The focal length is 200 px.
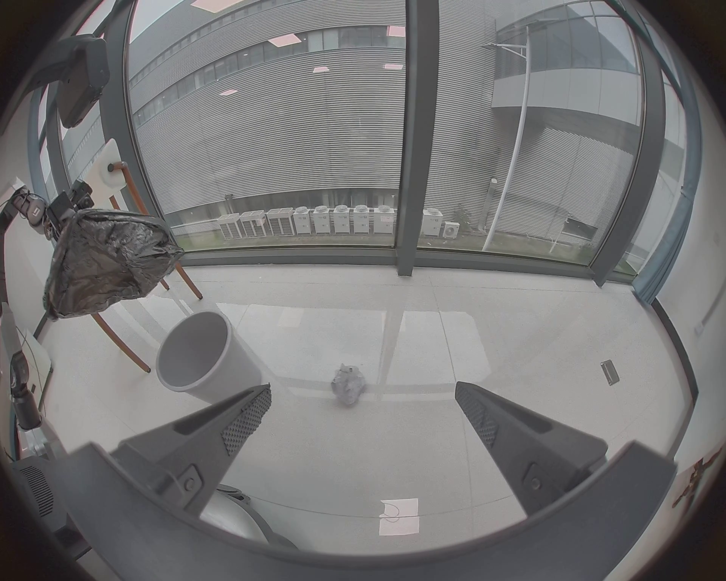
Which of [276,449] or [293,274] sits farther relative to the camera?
[293,274]

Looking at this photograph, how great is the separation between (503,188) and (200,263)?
1675mm

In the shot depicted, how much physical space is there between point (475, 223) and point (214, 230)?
139.9 cm

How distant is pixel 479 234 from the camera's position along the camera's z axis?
2.898ft

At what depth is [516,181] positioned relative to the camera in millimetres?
673

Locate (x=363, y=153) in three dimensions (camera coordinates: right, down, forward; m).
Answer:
(0.012, -0.544, 0.672)

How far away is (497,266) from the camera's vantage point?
2.951ft

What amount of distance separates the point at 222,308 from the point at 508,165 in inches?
55.20

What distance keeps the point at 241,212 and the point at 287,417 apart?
3.111ft

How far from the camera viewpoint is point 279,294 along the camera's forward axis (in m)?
0.810

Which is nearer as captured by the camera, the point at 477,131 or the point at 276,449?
the point at 276,449

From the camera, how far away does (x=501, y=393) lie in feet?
1.588

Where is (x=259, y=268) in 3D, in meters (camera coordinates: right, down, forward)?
(-0.521, -0.124, 0.945)

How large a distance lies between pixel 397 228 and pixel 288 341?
649 mm

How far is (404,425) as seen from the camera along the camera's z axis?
0.452m

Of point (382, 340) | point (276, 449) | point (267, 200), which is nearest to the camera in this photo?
point (276, 449)

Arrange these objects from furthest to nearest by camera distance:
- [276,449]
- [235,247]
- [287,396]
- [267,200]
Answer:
[235,247] > [267,200] > [287,396] > [276,449]

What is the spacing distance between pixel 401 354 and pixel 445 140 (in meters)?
0.810

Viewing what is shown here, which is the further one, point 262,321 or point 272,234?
point 272,234

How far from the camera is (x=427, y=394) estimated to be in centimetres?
51.0

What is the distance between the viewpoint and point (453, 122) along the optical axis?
0.547m

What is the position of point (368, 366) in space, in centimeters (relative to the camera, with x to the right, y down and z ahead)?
(2.6, 22.7, 58.3)

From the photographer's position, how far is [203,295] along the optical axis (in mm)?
805
